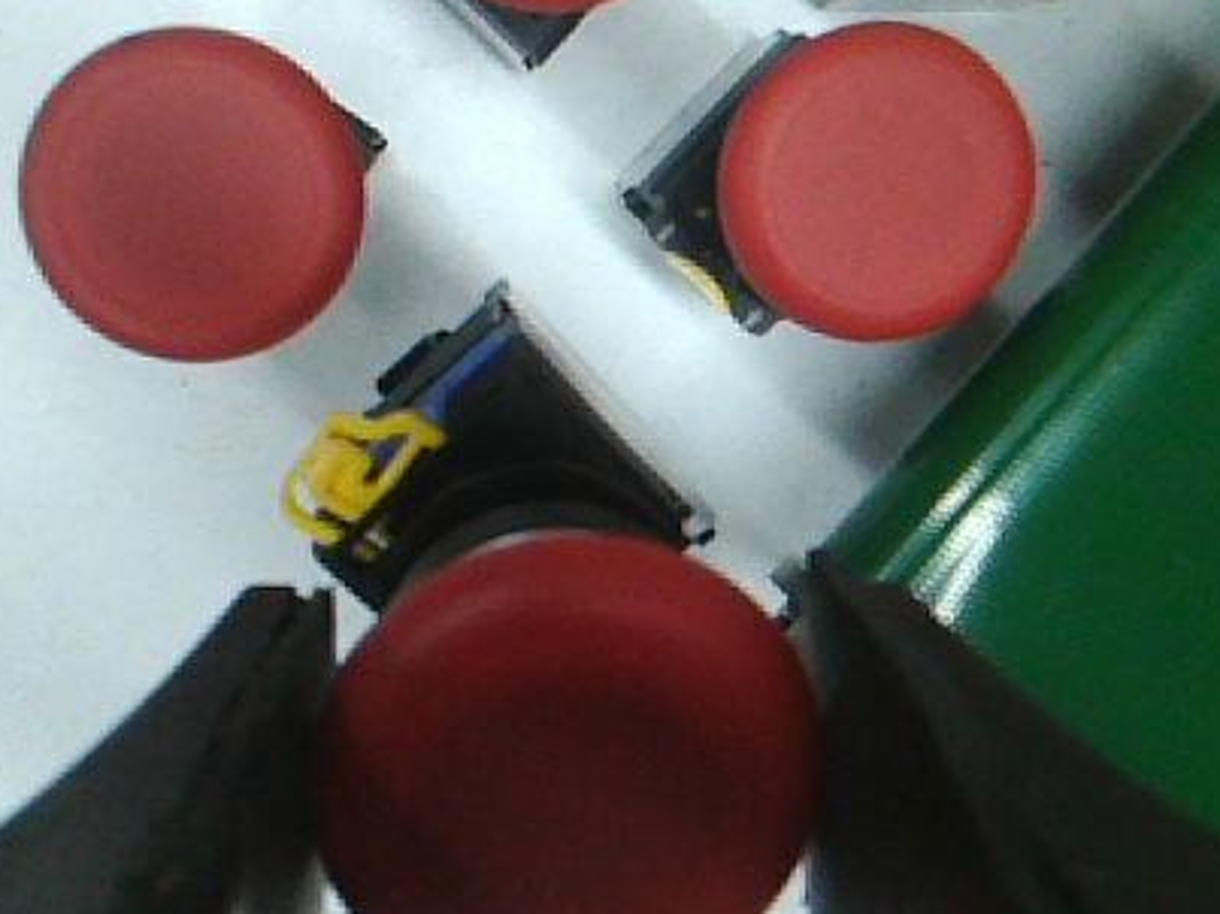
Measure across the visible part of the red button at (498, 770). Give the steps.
True size ≈ 3.7 cm
Edges: (322, 770), (815, 770)
Size in the image = 815 − 322 = 493 px
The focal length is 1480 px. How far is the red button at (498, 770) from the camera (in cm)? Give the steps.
Depth = focal length × true size ÷ size in the image = 1480 × 3.7 ÷ 493 = 11.1 cm
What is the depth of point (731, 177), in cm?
17.5
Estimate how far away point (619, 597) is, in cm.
11.0
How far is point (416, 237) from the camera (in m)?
0.245
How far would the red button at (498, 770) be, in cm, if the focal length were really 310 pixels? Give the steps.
Depth = focal length × true size ÷ size in the image = 310 × 3.7 ÷ 493 = 2.3 cm
